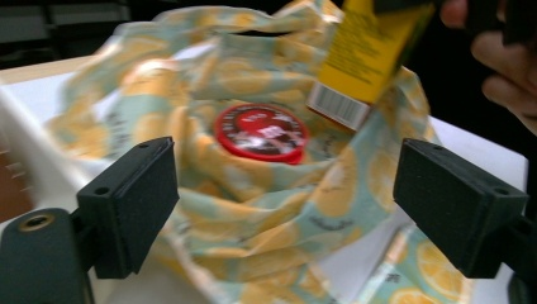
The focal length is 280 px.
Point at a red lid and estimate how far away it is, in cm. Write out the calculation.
Pixel: (261, 133)
Edge pixels: (216, 123), (306, 141)
Span in the image = √((306 − 216)² + (141 − 123)²) = 92 px
True span ≈ 6.3 cm
Depth = focal length × true span / span in the image = 280 × 6.3 / 92 = 19.2 cm
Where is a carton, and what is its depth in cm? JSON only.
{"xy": [372, 51], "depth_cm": 17.2}
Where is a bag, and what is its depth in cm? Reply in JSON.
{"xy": [253, 209], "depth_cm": 15.5}
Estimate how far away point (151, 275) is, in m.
0.172
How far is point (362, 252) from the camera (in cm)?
21.0
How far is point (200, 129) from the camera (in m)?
0.189
